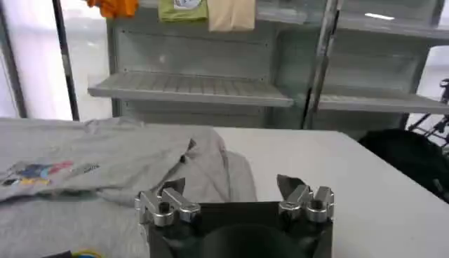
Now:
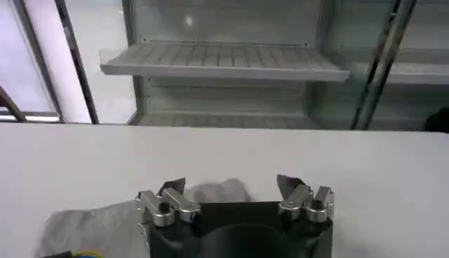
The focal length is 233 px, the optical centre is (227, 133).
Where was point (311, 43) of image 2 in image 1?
[266, 78]
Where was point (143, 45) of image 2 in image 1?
[124, 74]
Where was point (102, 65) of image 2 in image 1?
[88, 88]
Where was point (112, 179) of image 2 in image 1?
[124, 148]
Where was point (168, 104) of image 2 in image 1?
hidden
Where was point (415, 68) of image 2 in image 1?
[342, 99]
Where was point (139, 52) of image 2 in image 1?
[120, 79]
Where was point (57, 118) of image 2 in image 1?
hidden
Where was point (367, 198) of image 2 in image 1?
[279, 158]
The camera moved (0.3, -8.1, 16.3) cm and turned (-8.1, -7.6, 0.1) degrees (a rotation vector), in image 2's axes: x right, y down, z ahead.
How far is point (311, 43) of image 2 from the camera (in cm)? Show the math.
Match in image 1: (266, 78)
Lens distortion: small
Without the rotation = (266, 78) rotated by (8.1, 7.6, -0.1) degrees = (301, 39)
Parallax in x = 301 - 311 = -10 px
Pixels from centre = 301 - 227 = 74 px
Depth = (focal length × move right - pixels from centre × move ahead) / parallax = (233 × 0.3 - 74 × 16.3) / (-10) = (69.9 - 1206.2) / (-10) = -1136.3 / (-10) = 113.6 cm
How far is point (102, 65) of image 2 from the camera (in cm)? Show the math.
Match in image 1: (88, 88)
Lens distortion: small
Without the rotation = (88, 88) rotated by (8.1, 7.6, -0.1) degrees = (123, 57)
Parallax in x = 123 - 102 = 21 px
Pixels from centre = 123 - 227 = -104 px
Depth = (focal length × move right - pixels from centre × move ahead) / parallax = (233 × 0.3 - (-104) × 16.3) / 21 = (69.9 - (-1695.2)) / 21 = 1765.1 / 21 = 84.1 cm
